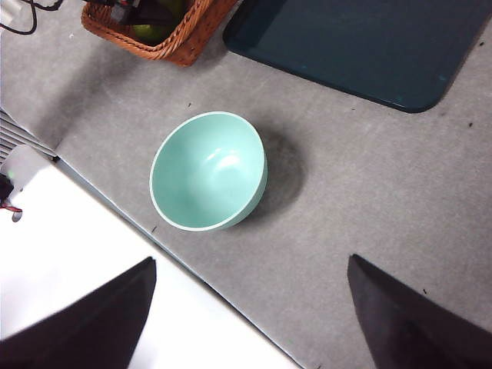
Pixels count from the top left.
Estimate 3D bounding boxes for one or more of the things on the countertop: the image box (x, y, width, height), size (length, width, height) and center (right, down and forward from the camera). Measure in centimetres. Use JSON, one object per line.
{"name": "mint green bowl", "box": [150, 111, 118, 120], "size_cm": [12.1, 11.2, 5.7], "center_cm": [-2.9, -0.6, 34.9]}

